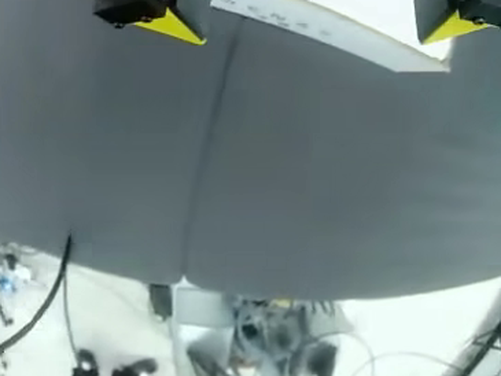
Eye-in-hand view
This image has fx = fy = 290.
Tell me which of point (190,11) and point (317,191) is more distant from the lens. point (317,191)
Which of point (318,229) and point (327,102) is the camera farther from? point (318,229)
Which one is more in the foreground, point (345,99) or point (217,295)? point (345,99)
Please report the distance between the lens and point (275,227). 38.6 cm
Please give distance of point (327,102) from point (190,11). 27.7 cm
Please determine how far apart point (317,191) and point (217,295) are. 94.7 cm
